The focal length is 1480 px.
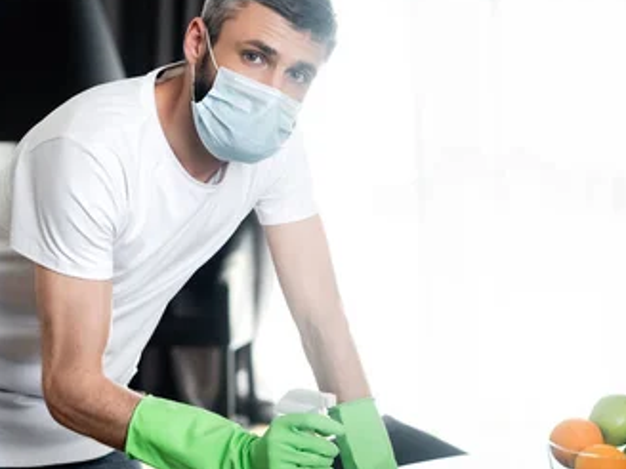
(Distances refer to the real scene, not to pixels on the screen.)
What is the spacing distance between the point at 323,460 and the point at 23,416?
64 cm

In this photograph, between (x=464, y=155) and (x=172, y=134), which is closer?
(x=172, y=134)

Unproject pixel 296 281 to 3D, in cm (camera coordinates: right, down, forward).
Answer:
(-2, 7, 228)

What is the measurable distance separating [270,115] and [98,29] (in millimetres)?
2491

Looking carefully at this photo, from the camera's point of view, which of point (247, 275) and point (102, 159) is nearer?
point (102, 159)

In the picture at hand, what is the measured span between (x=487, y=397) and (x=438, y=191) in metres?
0.75

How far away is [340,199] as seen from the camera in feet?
17.1

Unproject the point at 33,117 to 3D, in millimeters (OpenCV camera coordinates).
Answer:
(-792, -332, 4263)

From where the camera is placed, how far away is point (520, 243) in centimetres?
514

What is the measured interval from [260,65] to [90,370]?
49 centimetres

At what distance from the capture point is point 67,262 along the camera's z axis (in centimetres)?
185

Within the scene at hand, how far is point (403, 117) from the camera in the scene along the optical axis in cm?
516

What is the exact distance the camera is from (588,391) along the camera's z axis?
5144mm

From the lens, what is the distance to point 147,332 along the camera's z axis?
7.49 ft

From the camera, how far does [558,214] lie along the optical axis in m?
5.11

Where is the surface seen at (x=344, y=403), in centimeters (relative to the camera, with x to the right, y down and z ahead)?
(4, 24, 207)

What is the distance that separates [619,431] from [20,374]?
2.86 feet

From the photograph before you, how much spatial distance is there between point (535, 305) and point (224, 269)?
1161 millimetres

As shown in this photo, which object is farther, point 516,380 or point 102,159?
point 516,380

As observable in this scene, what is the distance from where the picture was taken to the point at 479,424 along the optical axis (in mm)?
5087

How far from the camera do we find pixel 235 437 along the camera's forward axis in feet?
5.81
